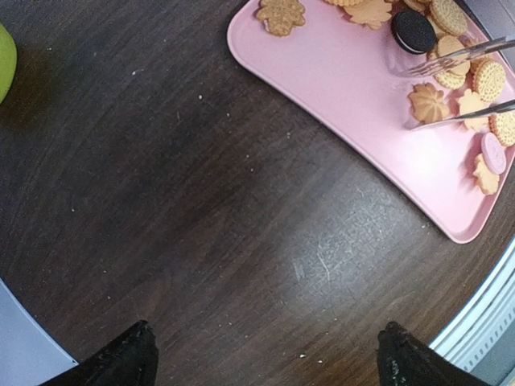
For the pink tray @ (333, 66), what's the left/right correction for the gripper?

5.4 cm to the right.

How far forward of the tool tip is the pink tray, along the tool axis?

16.5 cm.

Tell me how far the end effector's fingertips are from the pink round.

27.8 cm.

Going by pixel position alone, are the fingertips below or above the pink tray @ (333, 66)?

Below.

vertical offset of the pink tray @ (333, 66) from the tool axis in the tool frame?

10.6 cm up.

